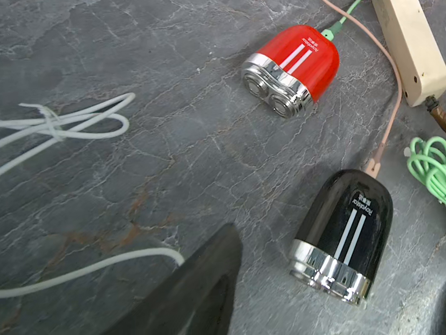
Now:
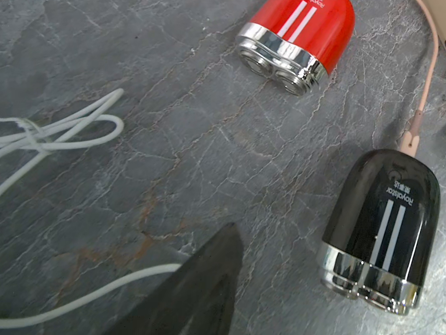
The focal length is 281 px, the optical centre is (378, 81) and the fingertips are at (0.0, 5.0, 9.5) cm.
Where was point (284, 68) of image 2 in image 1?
[280, 92]
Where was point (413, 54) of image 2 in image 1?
[380, 99]
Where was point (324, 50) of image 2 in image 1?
[313, 84]
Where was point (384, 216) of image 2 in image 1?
[348, 222]
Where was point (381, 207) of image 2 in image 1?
[347, 213]
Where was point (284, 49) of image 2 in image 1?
[282, 78]
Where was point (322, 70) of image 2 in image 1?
[310, 100]
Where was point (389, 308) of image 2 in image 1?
[345, 297]
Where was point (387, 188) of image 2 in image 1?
[353, 200]
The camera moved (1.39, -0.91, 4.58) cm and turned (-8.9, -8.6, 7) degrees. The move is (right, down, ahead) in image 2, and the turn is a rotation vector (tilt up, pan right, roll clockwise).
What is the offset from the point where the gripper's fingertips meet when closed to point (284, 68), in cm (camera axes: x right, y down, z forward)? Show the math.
In image 1: (280, 92)
Lens distortion: small
With the camera's turn undone = (280, 92) rotated by (8.9, 8.6, -7) degrees = (324, 58)
Parallax in x = 324 − 284 = 40 px
Pixels from centre = 324 − 378 = -54 px
Depth = (focal length × move right − pixels from centre × move ahead) ÷ parallax = (281 × 1.39 − (-54) × 4.58) ÷ 40 = (390.59 − (-247.32)) ÷ 40 = 637.91 ÷ 40 = 15.9 cm
Right of the camera = (x − centre x) × depth ÷ focal length = (284 − 378) × 15.9 ÷ 281 = -5.3 cm
Down from the camera = (y − centre y) × depth ÷ focal length = (68 − 81) × 15.9 ÷ 281 = -0.7 cm
From the fingertips = (right, down, depth) − fingertips = (-5.3, -0.7, 15.9) − (0.0, 5.0, 9.5) = (-5.3, -5.7, 6.4) cm
Between the fingers? no
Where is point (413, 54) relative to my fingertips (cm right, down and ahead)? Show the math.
In image 1: (380, 99)
Lens distortion: small
With the camera's turn undone = (380, 99) rotated by (8.9, 8.6, -7) degrees = (422, 52)
Parallax in x = 422 − 413 = 9 px, too small to triangulate
Depth ≈ 21.0 cm
Right of the camera = (x − centre x) × depth ÷ focal length = (413 − 378) × 21.0 ÷ 281 = 2.6 cm
Down from the camera = (y − centre y) × depth ÷ focal length = (54 − 81) × 21.0 ÷ 281 = -2.0 cm
From the fingertips = (right, down, depth) − fingertips = (2.6, -2.0, 21.0) − (0.0, 5.0, 9.5) = (2.6, -7.0, 11.5) cm
Between the fingers? no
